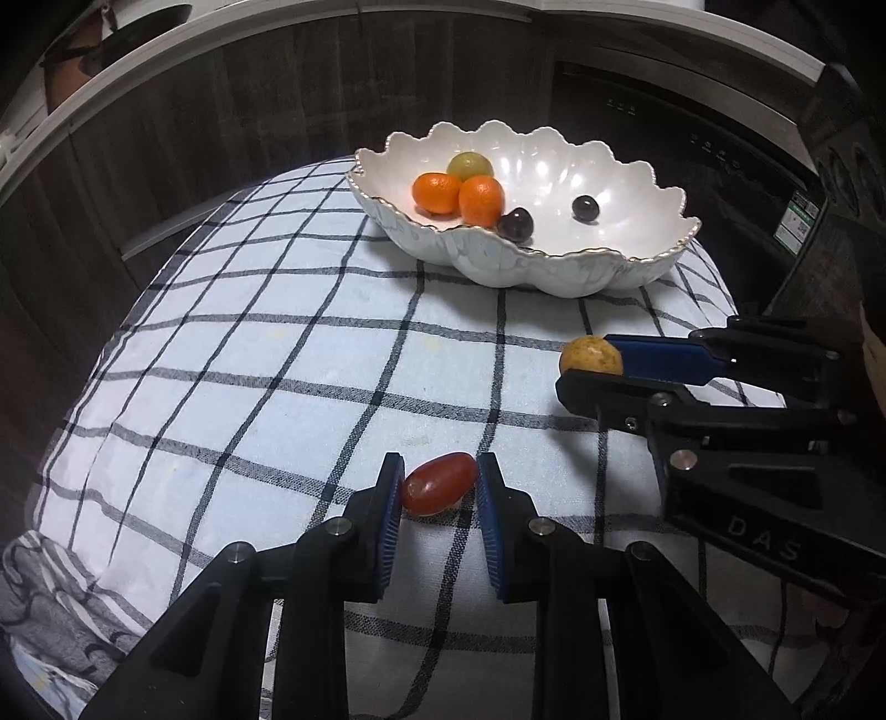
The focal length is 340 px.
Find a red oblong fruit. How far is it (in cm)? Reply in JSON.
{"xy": [438, 483], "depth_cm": 11.0}
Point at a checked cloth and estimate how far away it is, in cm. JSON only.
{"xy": [290, 348], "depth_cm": 19.8}
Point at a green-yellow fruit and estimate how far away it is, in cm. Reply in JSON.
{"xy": [469, 163], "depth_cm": 27.3}
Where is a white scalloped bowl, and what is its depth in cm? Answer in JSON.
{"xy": [641, 231], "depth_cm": 24.3}
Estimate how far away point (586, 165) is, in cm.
29.2
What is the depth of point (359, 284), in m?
0.232
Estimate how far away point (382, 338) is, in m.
0.202
